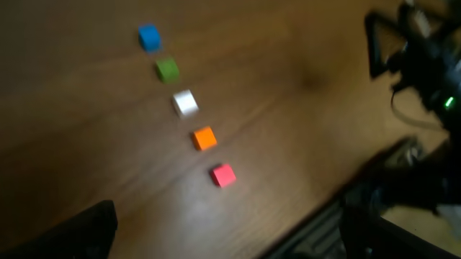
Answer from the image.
Only counting the approach direction, the orange cube at pixel 204,136 is forward of the fingertip plane by 23.1 centimeters.
The lateral correction needed for the orange cube at pixel 204,136 is to the left.
Distance from the claw tips to the white cube at pixel 184,103 is estimated at 27.4 centimeters.
The lateral shift required before the jaws line up with the pink cube at pixel 223,175 is 1.6 centimeters to the left.
The distance between the lens and the pink cube at pixel 223,175 is 34.0 centimeters.
